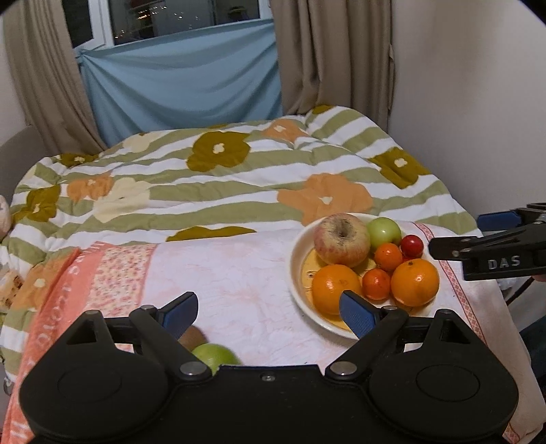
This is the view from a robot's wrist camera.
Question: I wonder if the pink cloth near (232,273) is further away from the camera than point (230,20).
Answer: No.

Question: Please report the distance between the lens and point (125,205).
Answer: 78.4 centimetres.

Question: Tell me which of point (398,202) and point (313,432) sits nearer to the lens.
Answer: Point (313,432).

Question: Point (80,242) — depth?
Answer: 70.7 centimetres.

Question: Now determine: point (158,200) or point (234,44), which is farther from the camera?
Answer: Point (234,44).

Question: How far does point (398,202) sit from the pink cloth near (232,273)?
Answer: 58.3 centimetres.

